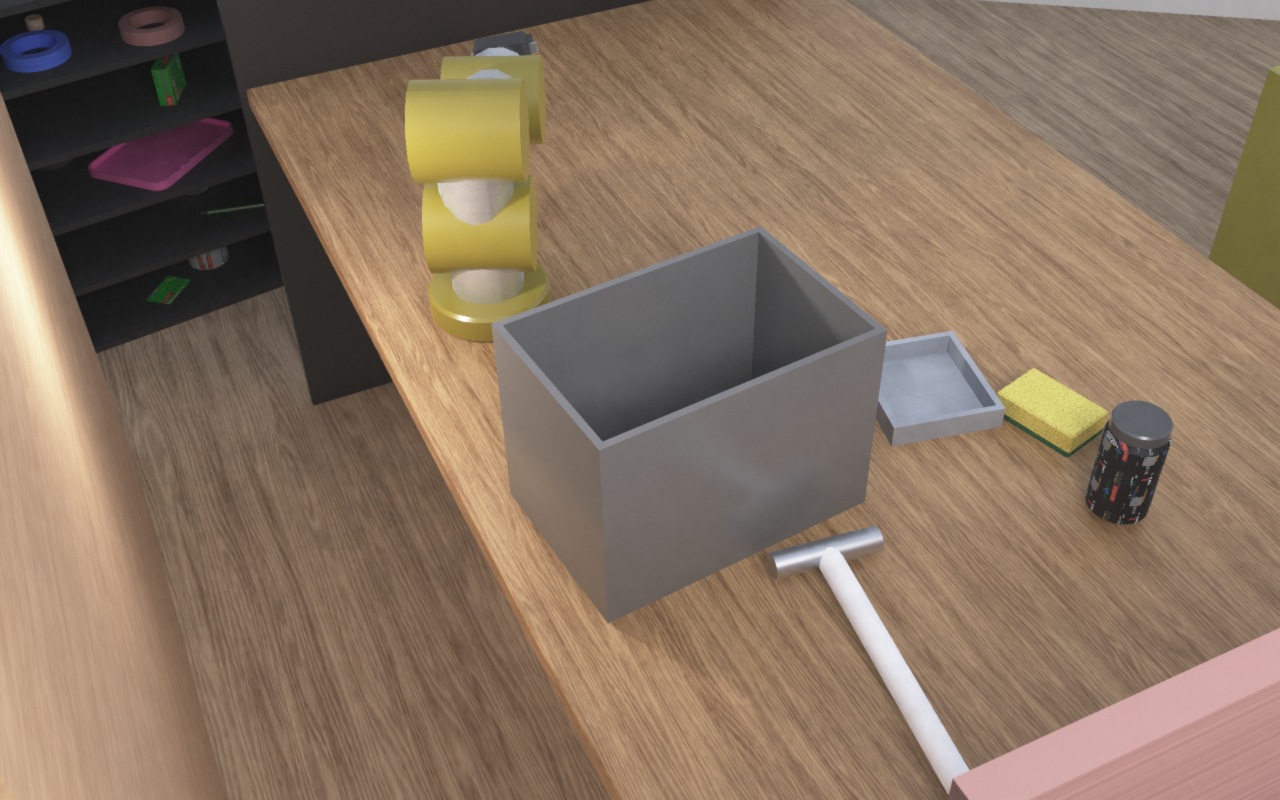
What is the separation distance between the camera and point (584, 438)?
1.110 metres

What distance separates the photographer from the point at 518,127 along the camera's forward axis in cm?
137.8

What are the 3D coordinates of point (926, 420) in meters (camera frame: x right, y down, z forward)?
(0.301, 0.022, 1.399)

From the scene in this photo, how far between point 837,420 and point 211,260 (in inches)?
73.21

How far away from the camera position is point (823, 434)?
1.243 m

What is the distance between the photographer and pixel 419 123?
4.522 ft

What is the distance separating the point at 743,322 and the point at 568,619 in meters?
0.368

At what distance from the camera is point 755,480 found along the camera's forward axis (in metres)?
1.228

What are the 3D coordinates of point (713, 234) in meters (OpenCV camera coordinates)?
(0.095, -0.213, 1.715)

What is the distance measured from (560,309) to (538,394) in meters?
0.108

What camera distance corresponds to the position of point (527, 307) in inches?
60.88

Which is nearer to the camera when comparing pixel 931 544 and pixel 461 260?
pixel 931 544

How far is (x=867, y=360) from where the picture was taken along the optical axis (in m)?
1.213

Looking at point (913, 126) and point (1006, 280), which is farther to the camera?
point (913, 126)

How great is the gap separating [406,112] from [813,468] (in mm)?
556

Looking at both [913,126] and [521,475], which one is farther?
[913,126]

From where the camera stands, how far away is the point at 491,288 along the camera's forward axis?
5.044 ft
